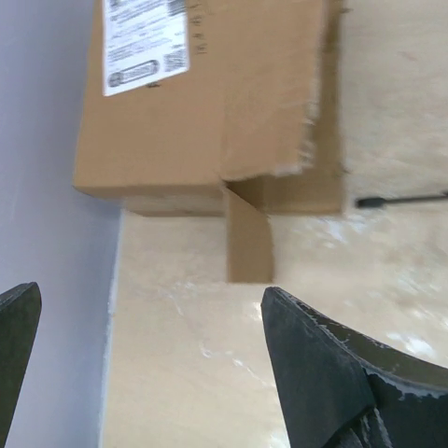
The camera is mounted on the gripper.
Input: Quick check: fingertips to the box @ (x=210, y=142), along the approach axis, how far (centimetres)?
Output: 15.2
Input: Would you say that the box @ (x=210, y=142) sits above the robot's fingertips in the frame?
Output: yes
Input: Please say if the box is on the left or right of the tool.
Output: right
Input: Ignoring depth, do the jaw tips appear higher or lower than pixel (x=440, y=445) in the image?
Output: higher
